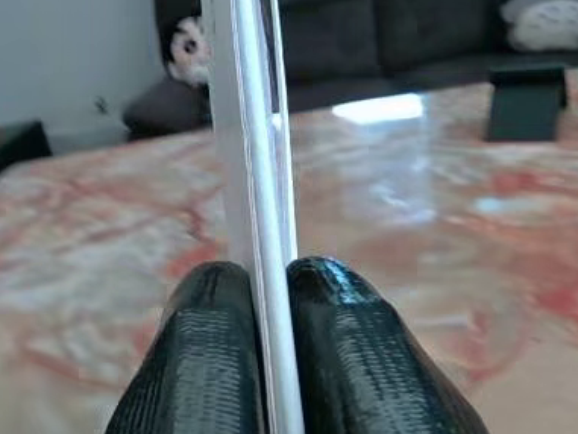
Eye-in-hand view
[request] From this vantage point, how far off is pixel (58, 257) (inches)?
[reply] About 21.6 inches from the camera.
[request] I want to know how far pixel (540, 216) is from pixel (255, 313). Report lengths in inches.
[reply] ~17.2 inches
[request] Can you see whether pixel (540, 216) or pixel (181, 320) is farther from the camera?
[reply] Pixel (540, 216) is further away.
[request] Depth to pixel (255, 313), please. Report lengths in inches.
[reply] It's about 3.1 inches away.
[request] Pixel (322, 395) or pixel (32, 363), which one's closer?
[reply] Closer: pixel (322, 395)
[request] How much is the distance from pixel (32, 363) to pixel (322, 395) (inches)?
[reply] Roughly 15.0 inches in a straight line.
